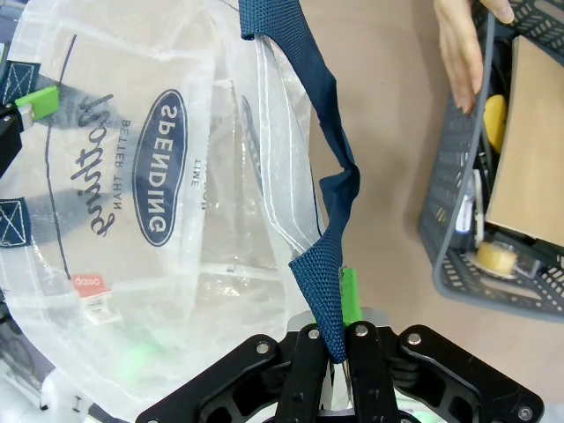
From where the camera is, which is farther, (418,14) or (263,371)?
(418,14)

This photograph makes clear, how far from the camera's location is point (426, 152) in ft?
1.062

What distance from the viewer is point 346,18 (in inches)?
12.66

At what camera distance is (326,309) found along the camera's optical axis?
0.332 feet

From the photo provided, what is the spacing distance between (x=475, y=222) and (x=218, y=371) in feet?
1.018

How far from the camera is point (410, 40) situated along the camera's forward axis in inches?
12.12

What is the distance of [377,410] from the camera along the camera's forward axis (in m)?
0.063

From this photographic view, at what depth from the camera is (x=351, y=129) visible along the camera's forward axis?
34.0 cm

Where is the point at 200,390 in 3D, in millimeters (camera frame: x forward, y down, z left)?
(82, 48, 22)

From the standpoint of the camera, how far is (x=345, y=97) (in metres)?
0.337

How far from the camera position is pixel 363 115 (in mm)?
335

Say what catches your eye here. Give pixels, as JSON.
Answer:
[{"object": "twisted navy handle", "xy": [330, 202]}, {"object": "small red label", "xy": [87, 283]}]

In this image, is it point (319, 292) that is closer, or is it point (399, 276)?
point (319, 292)

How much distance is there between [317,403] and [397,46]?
36.7 cm

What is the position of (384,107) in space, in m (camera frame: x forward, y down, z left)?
(0.328, -0.125, -0.119)

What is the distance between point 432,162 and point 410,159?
2.6 cm

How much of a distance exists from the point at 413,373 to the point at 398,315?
292 millimetres

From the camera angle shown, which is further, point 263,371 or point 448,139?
point 448,139
